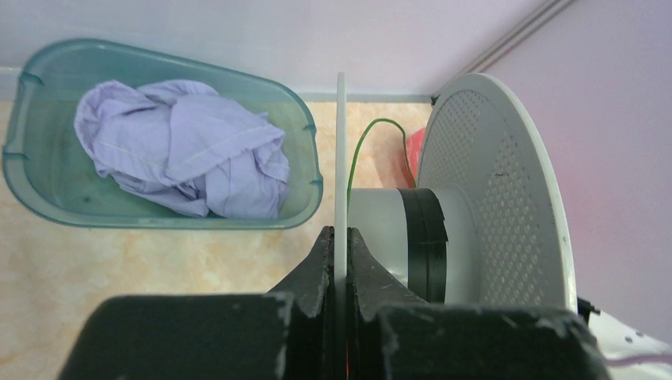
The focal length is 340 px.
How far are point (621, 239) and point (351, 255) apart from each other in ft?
2.711

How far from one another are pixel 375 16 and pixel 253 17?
211mm

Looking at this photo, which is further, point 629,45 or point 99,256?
point 629,45

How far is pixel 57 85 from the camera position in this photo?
0.413 m

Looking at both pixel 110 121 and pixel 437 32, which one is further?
pixel 437 32

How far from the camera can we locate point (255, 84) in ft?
1.786

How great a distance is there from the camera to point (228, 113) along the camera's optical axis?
0.501 metres

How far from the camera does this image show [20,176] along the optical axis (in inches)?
13.46

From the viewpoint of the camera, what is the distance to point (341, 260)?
10.1 centimetres

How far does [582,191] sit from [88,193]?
0.905 metres

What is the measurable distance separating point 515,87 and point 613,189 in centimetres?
30.8

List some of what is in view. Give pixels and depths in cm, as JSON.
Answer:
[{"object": "basin", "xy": [43, 169], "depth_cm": 39.7}, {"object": "lavender cloth", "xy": [181, 150], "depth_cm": 43.3}]

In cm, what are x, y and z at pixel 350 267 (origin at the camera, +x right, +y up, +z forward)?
(0.3, -2.2, 9.8)

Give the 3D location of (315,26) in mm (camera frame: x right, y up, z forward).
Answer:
(-44, 269, 560)

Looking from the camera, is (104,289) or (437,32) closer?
(104,289)

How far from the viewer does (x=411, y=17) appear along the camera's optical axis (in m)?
0.623

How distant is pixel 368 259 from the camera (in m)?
0.103

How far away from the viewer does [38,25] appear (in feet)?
1.311
